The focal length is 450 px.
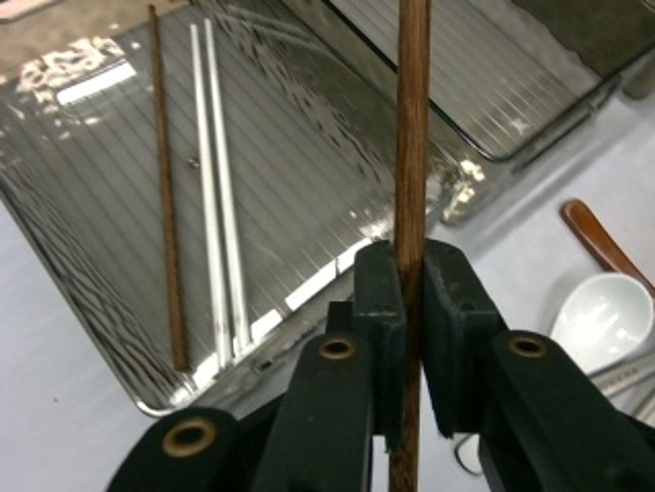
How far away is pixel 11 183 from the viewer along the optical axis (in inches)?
7.95

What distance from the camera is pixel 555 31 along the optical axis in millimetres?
316

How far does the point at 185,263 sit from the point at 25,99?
0.155 metres

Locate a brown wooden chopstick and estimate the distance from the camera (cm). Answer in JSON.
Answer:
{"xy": [410, 124], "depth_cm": 10.1}

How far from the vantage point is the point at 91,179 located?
0.272m

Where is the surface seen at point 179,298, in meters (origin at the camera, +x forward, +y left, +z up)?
(0.242, 0.077, -0.028)

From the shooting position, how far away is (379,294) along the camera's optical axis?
0.277ft

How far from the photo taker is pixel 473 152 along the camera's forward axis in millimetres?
196

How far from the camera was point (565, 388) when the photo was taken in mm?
58

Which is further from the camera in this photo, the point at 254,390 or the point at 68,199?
the point at 68,199

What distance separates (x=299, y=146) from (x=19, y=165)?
163 millimetres

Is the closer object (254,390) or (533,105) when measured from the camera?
(254,390)

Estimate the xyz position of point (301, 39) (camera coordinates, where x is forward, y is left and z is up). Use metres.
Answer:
(0.306, 0.017, 0.141)

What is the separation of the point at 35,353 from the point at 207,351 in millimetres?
86

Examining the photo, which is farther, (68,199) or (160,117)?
(160,117)

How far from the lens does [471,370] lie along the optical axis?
74 millimetres

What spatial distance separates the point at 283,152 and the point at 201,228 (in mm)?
68

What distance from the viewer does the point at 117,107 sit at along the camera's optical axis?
0.959 feet
